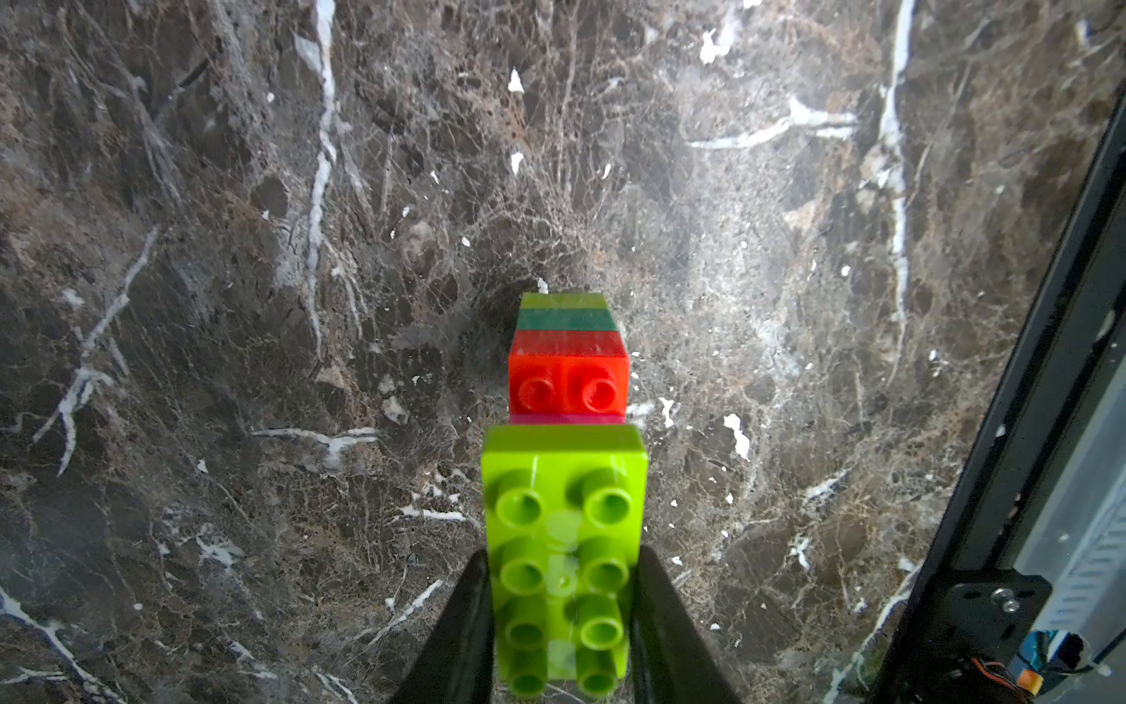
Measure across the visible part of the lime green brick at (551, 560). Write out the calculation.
True size ≈ 2.9 cm
Opposite edges: (489, 561), (637, 560)
Size in the image = √((637 − 489)² + (561 − 560)²) = 148 px
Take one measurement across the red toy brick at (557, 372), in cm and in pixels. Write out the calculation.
True size ≈ 3.1 cm
Opposite edges: (509, 372), (628, 372)
Size in the image = 628 − 509 = 119 px
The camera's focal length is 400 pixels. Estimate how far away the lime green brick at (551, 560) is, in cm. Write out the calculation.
Depth = focal length × true size / size in the image = 400 × 2.9 / 148 = 7.8 cm
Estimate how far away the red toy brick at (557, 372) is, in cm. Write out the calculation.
Depth = focal length × true size / size in the image = 400 × 3.1 / 119 = 10.4 cm
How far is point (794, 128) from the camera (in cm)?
17.0
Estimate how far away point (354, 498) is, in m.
0.239
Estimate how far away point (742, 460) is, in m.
0.231
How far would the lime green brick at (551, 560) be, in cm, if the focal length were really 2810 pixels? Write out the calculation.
Depth = focal length × true size / size in the image = 2810 × 2.9 / 148 = 55.1 cm
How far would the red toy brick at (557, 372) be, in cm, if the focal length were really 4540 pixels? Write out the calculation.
Depth = focal length × true size / size in the image = 4540 × 3.1 / 119 = 118.3 cm
